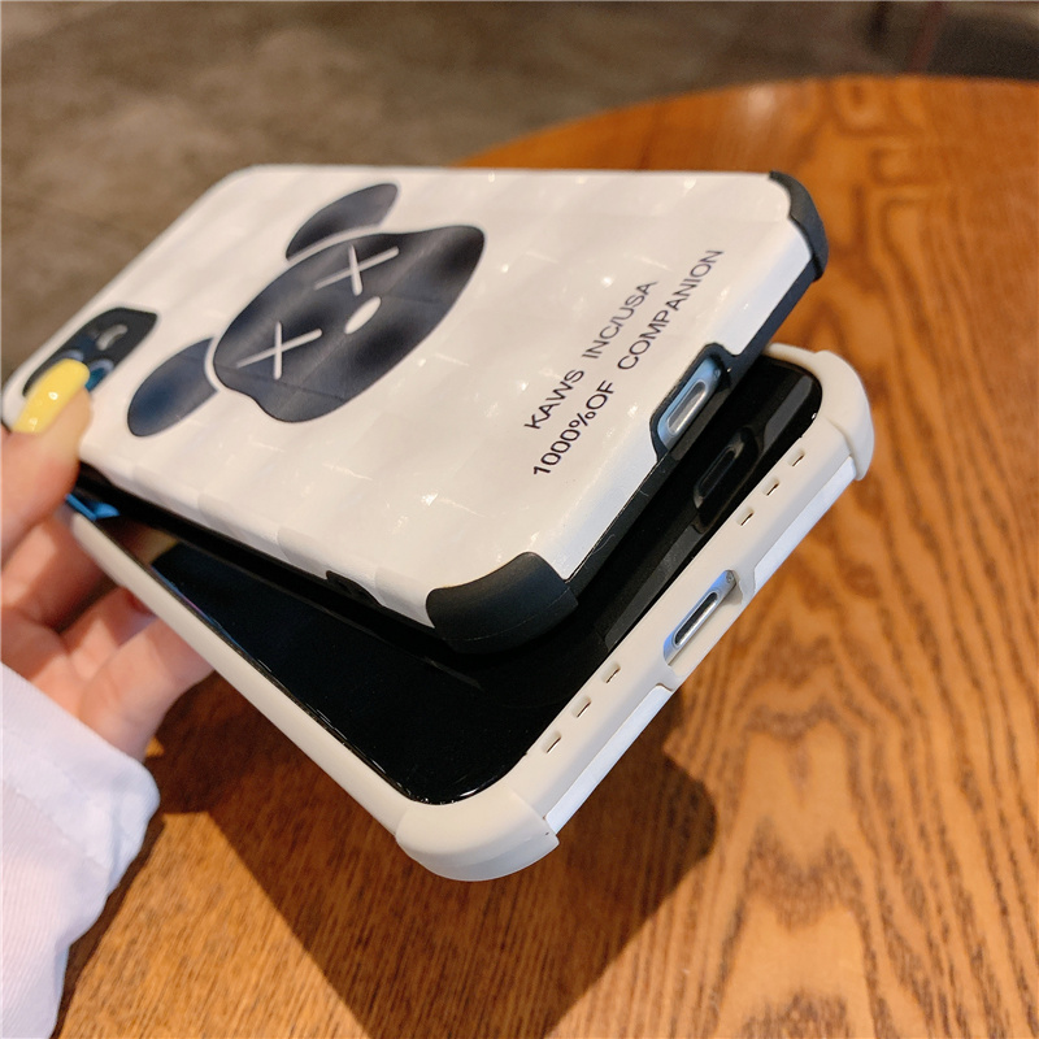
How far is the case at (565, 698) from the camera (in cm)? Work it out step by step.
Opposite edges: (100, 568), (864, 391)
Real size ≈ 13.2 cm
Apparent size = √((864 - 100)² + (568 - 391)²) = 784 px
Focal length ≈ 1040 px
Distance from the camera = focal length · real size / apparent size = 1040 · 13.2 / 784 = 17.5 cm
